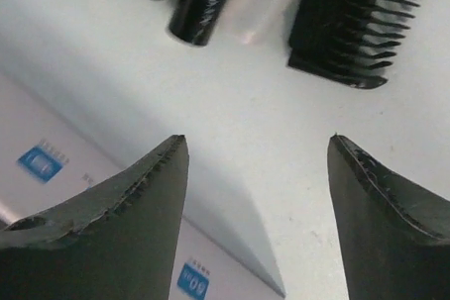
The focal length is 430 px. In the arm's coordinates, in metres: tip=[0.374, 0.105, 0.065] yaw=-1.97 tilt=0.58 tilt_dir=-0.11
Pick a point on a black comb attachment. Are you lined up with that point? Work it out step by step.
Black comb attachment: pixel (359, 3)
Spot straight below the gripper: (277, 100)
Error right in the picture ≈ 0.032 m
Error up in the picture ≈ 0.046 m
Picture right, in the arm's axes = (cos(yaw), sin(yaw)) = (cos(-1.97), sin(-1.97)) = (-0.389, -0.921)
Picture up, in the arm's axes = (-sin(yaw), cos(yaw)) = (0.921, -0.389)
Move = error right · picture right + error up · picture up = 0.032 · (-0.389, -0.921) + 0.046 · (0.921, -0.389) = (0.030, -0.047) m
New position = tip + move = (0.374, 0.105) + (0.030, -0.047) = (0.404, 0.058) m
Length of the move = √(0.030² + (-0.047)²) = 0.056 m
Lined up (within 0.02 m)? 0.056 ≥ 0.02, so no
